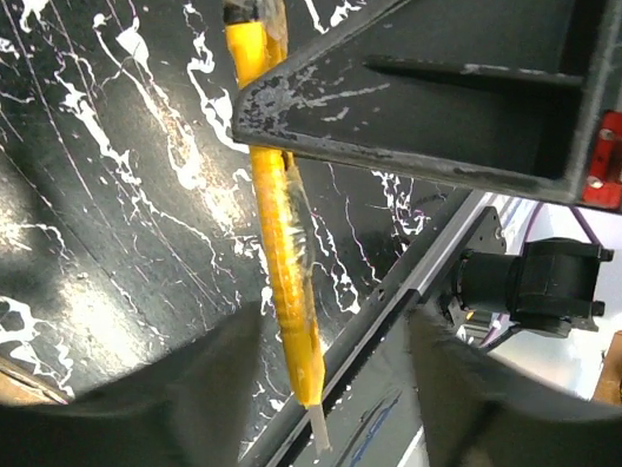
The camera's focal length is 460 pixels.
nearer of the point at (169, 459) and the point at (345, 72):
the point at (169, 459)
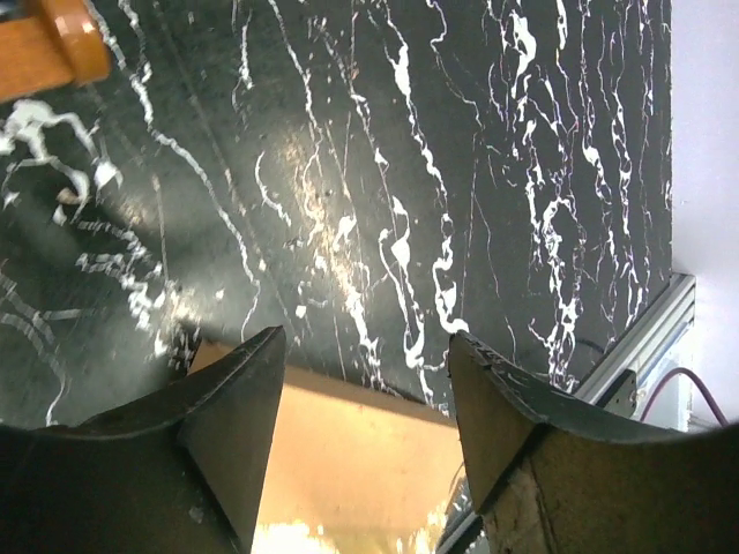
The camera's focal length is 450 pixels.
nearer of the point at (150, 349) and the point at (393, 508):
the point at (150, 349)
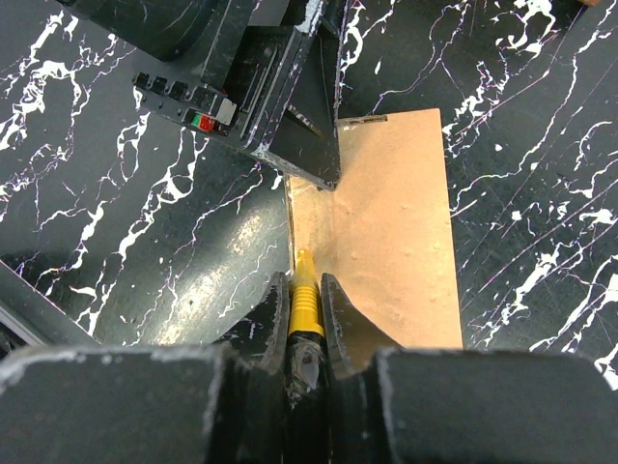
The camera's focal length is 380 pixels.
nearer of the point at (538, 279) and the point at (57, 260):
the point at (538, 279)
